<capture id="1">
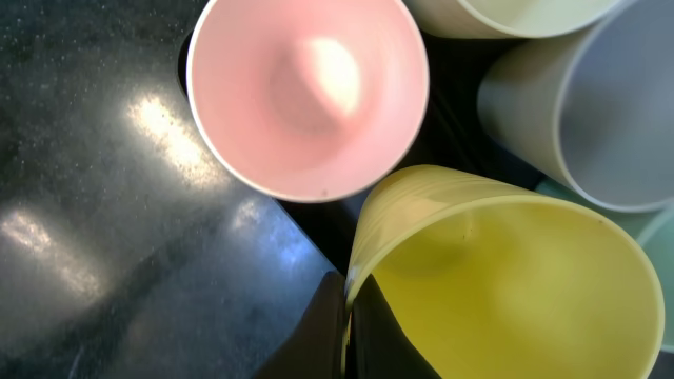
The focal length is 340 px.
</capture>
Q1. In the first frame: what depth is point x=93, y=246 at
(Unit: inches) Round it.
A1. About 8 inches from the camera.

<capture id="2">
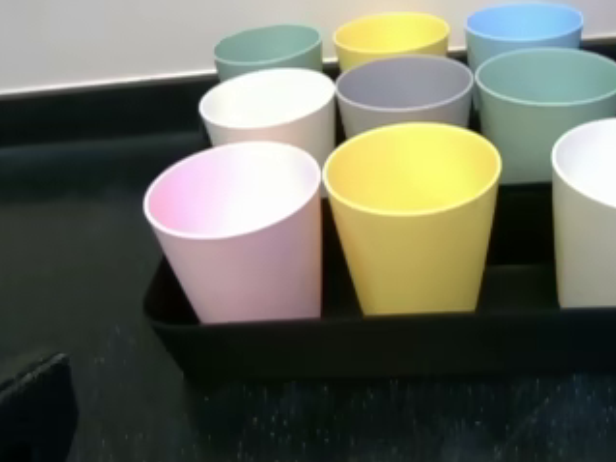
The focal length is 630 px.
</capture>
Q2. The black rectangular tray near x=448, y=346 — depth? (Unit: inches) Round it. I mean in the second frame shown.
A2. Estimated at 11 inches.

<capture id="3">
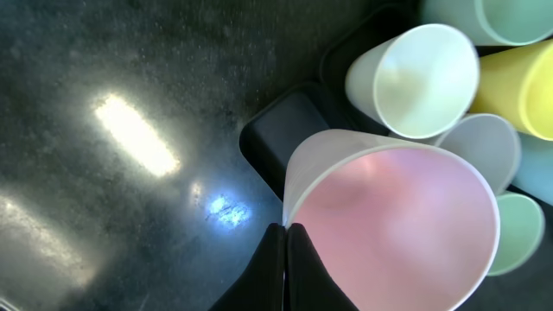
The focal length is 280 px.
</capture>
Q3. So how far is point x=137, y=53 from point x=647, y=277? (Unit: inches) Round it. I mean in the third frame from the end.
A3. About 9 inches, straight-line.

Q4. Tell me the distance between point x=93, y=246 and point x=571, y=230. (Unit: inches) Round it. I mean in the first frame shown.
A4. Best guess: 9 inches.

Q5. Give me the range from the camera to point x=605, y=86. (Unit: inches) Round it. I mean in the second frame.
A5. Roughly 13 inches from the viewpoint.

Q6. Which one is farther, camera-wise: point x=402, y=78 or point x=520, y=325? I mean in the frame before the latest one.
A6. Point x=402, y=78 is the farther one.

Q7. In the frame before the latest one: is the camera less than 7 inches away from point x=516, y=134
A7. no

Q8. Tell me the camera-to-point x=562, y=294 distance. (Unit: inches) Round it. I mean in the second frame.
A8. Estimated at 11 inches.

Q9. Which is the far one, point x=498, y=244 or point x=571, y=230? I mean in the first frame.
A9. Point x=498, y=244 is the more distant one.

